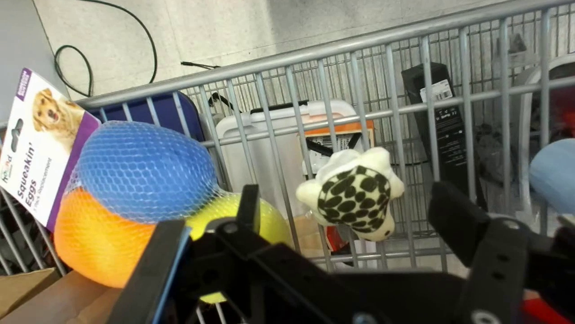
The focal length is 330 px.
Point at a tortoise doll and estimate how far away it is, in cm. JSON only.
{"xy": [352, 198], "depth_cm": 19.2}
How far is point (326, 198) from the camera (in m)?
0.198
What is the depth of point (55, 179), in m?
0.237
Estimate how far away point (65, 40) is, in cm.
97.8
